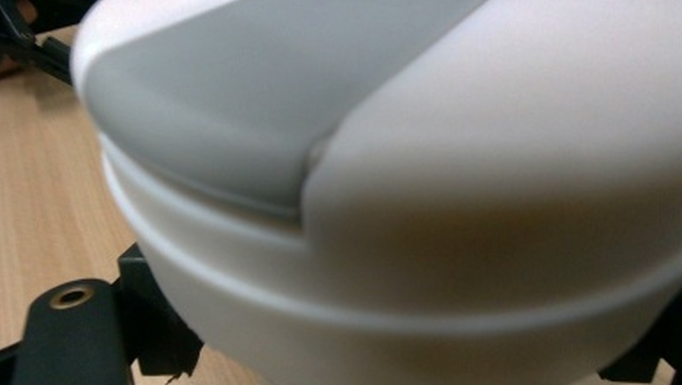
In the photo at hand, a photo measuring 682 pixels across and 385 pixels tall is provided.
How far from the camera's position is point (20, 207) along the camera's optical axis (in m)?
0.19

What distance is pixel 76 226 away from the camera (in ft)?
0.59

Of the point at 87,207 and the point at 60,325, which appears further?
the point at 87,207

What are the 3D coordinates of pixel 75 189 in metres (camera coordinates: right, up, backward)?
(-0.140, 0.001, -0.200)

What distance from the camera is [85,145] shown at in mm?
229

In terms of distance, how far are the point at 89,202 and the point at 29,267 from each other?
4.0cm

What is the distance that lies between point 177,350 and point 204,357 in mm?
66

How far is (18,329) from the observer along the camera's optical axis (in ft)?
0.47

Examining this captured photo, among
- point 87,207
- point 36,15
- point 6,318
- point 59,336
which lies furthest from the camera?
point 36,15

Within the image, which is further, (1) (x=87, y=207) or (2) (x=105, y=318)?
(1) (x=87, y=207)

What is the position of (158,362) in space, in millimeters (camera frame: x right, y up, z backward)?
(-34, -32, -71)

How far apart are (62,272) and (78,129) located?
0.12m

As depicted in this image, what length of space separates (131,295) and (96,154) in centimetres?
18.9

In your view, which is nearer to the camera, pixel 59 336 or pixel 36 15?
pixel 59 336

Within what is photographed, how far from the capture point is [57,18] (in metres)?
0.31

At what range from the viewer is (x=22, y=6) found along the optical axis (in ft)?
0.90

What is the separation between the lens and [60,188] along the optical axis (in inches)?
7.94

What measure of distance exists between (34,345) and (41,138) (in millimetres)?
240

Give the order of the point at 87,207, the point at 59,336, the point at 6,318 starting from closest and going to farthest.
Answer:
1. the point at 59,336
2. the point at 6,318
3. the point at 87,207

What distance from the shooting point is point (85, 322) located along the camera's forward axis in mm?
58

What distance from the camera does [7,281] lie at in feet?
0.53

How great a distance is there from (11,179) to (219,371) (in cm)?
17.7

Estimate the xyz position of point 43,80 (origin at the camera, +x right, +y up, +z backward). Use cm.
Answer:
(-23.2, 8.7, -29.5)
